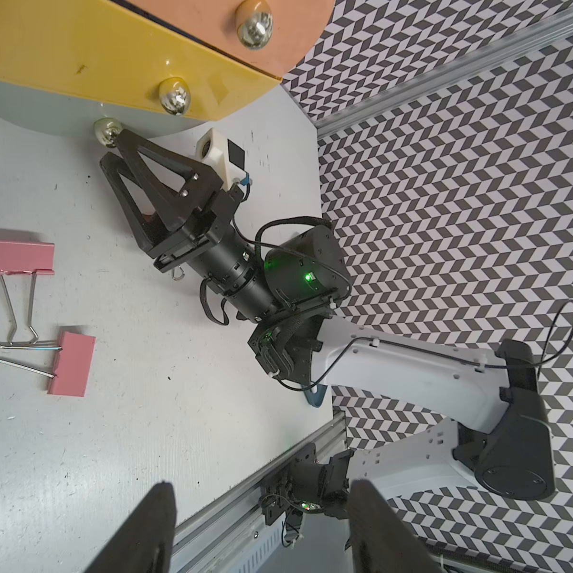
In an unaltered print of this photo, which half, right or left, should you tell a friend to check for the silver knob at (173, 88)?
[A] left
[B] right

A

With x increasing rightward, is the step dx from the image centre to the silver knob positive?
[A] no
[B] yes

A

